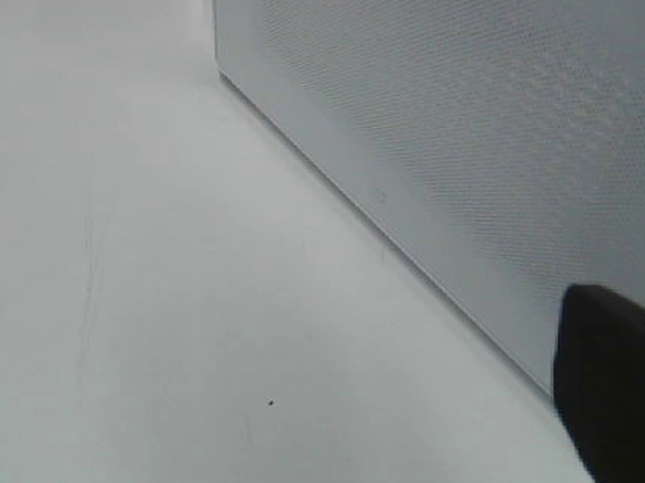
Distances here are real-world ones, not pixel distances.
need distance the spot at (420, 194) to the spot at (404, 0)
Tell me briefly.
About 4.2 inches apart.
If I'm looking through this camera, how far away is the spot at (296, 454)? Tell me briefly.
14.7 inches or so.
please estimate depth for the spot at (404, 0)
Answer in a sentence.
It's roughly 13.0 inches from the lens.
From the camera's point of view, which is nearer: the spot at (58, 377) or the spot at (308, 209)? Tell me briefly.
The spot at (58, 377), I think.
Could you estimate how far the spot at (420, 194) is from the camera? Answer in a sentence.
The spot at (420, 194) sits about 15.7 inches away.
Out of the spot at (386, 5) and the spot at (279, 252), which one is the farther away? Answer in a sentence.
The spot at (279, 252) lies farther out.
Distance, the spot at (58, 377) to the spot at (308, 209)? Answer in a sentence.
I'd say 6.9 inches.
